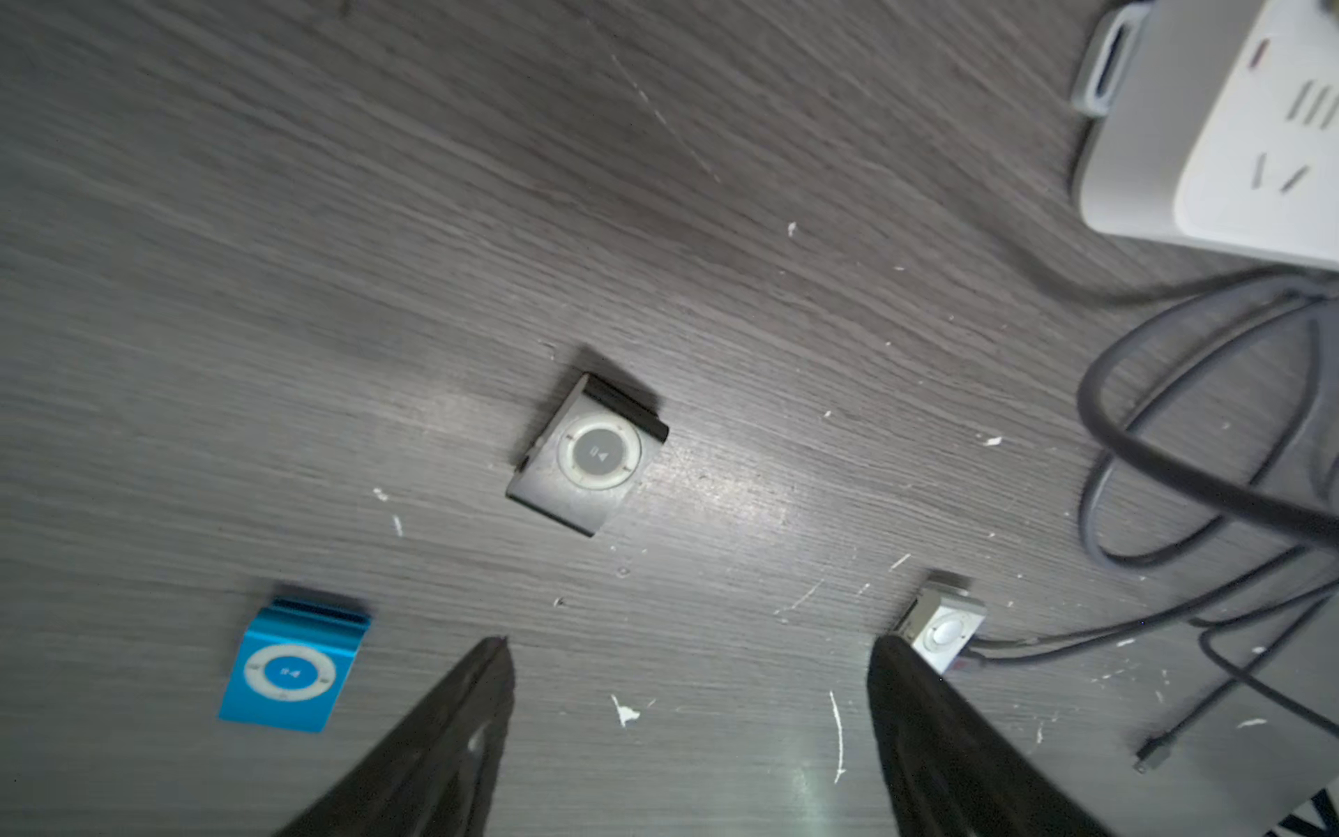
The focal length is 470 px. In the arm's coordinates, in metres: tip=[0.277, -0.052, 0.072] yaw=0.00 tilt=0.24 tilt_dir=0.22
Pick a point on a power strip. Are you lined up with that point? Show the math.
Power strip: at (1232, 131)
Going straight down, the gripper lands at: (638, 493)
Error right in the picture: about 0.135 m
Error up in the picture: about 0.094 m
Picture right, in the arm's axes = (cos(yaw), sin(yaw)) = (cos(0.00), sin(0.00)) = (1.000, 0.000)
Picture up, in the arm's axes = (-sin(yaw), cos(yaw)) = (0.000, 1.000)
Move = error right * picture right + error up * picture up = 0.135 * (1.000, 0.000) + 0.094 * (0.000, 1.000) = (0.135, 0.094) m
New position = tip + move = (0.277, -0.052) + (0.135, 0.094) = (0.412, 0.042) m
Length of the move = sqrt(0.135^2 + 0.094^2) = 0.165 m
Lined up (within 0.02 m)? 0.165 >= 0.02, so no
